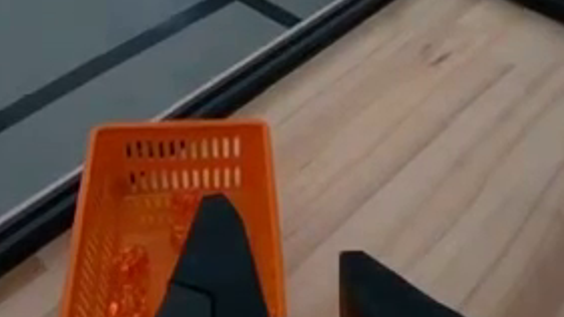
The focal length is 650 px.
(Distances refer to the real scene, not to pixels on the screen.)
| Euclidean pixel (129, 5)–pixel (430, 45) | 173.0 cm. |
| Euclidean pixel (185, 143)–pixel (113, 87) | 149.8 cm. |
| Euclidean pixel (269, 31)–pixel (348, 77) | 156.4 cm. |
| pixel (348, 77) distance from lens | 55.9 cm. |
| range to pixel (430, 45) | 59.6 cm. |
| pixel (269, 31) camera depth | 208.4 cm. |
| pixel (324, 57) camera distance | 57.9 cm. |
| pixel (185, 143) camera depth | 43.3 cm. |
